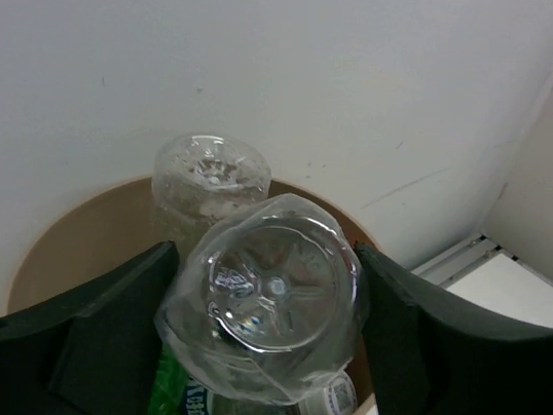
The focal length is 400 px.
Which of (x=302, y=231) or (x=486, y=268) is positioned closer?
(x=302, y=231)

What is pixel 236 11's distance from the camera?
0.244m

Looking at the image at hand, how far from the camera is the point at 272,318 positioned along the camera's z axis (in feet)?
0.381

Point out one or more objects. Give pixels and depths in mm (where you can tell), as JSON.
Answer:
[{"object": "clear plastic bottle", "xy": [267, 305]}, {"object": "white back wall", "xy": [275, 59], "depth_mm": 279}, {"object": "blue label", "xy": [193, 404]}, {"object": "white cap", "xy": [333, 400], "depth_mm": 166}, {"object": "green bottle", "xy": [167, 387]}, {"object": "bin", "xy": [60, 243], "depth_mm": 208}]

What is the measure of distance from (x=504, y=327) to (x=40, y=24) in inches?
8.69

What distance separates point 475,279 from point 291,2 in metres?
0.497

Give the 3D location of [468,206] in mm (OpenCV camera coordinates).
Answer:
(312, -1, 651)

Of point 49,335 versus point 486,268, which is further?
point 486,268

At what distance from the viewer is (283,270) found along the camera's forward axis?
0.400 feet

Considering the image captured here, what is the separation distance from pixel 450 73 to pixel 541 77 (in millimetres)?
238

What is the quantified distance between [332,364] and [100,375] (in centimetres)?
6.2

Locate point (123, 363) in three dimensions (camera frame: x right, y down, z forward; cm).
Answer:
(-3.8, 3.9, 10.0)

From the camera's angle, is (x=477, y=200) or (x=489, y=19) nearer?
(x=489, y=19)

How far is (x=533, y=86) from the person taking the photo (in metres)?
0.558

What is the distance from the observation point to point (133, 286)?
10.6 centimetres

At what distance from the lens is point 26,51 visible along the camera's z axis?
191 millimetres

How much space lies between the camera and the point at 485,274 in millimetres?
602

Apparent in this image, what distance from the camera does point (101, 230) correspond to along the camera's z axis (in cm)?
23.5
